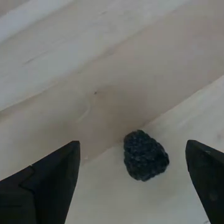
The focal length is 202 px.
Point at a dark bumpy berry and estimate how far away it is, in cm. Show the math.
Pixel: (145, 156)
Edges: (131, 132), (154, 176)
Apparent size = √((154 - 131)² + (176 - 132)²) = 50 px
True size ≈ 2.8 cm
Depth = focal length · true size / apparent size = 202 · 2.8 / 50 = 11.3 cm
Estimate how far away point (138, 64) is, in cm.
11.5
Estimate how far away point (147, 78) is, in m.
0.117
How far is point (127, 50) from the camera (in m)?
0.114
